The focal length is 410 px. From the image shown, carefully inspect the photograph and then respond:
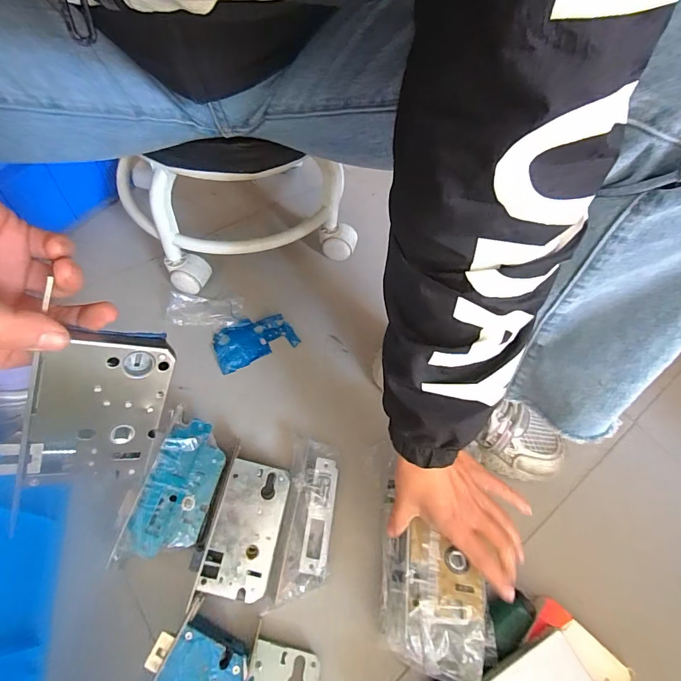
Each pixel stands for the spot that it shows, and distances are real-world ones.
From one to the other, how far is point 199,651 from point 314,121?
1.468 feet

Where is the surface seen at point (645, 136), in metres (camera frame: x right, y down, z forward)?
(0.141, -0.095, 0.194)

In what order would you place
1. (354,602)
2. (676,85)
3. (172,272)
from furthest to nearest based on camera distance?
1. (172,272)
2. (354,602)
3. (676,85)

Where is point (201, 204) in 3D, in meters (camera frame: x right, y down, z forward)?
(-0.259, -0.253, 0.725)

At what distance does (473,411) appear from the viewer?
0.976 feet

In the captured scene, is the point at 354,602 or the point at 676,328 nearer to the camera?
the point at 676,328

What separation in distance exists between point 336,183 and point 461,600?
0.491m

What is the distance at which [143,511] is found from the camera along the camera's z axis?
40.4cm

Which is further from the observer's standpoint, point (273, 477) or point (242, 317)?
point (242, 317)

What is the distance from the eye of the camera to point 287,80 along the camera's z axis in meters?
0.318

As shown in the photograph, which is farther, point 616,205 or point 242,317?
point 242,317

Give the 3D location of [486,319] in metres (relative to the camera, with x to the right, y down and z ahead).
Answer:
(0.086, -0.013, 0.249)

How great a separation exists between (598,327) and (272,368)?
36.7cm

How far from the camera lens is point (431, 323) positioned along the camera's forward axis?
26.5 centimetres

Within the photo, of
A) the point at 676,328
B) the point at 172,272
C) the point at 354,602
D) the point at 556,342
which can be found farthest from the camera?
the point at 172,272

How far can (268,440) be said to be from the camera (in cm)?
48.7

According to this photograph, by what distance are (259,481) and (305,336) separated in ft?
0.682

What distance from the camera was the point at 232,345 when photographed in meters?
0.540

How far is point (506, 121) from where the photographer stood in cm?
16.7

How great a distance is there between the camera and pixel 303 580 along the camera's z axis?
16.13 inches

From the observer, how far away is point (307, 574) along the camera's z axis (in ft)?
1.356

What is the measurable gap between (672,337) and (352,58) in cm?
28.5

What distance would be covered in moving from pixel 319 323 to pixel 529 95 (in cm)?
44.6
